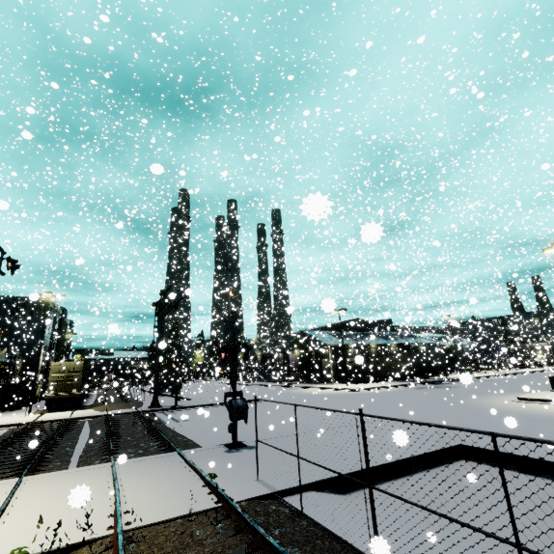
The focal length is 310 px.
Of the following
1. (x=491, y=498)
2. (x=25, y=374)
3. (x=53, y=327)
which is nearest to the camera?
(x=491, y=498)

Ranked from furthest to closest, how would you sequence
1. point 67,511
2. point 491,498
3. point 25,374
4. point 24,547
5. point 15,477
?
point 25,374 → point 15,477 → point 491,498 → point 67,511 → point 24,547

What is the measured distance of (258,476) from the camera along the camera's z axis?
806 cm

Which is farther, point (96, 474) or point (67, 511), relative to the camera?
point (96, 474)

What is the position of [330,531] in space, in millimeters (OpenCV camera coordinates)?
(953, 4542, 5596)

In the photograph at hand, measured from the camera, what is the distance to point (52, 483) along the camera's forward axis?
8.60 meters

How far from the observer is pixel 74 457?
1232 centimetres

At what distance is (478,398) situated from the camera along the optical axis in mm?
24189

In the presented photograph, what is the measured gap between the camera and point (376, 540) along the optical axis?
63.8 inches

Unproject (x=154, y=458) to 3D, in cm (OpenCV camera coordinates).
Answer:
(-415, 618, 1051)

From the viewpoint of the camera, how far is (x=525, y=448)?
9.81 m

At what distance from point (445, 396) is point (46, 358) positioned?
28.2 m

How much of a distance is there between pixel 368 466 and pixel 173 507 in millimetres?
4525

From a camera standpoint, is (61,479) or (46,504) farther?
(61,479)

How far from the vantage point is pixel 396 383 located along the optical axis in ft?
130

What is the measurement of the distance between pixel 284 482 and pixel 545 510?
5.76m

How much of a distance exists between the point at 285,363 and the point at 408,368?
2038 cm

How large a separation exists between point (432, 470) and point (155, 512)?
8011mm

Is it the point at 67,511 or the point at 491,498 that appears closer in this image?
the point at 67,511

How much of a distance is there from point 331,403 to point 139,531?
69.0ft

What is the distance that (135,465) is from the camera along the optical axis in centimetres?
985

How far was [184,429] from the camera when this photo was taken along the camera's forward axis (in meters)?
16.9

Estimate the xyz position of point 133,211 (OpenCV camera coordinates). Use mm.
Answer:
(-3660, -1656, 7802)
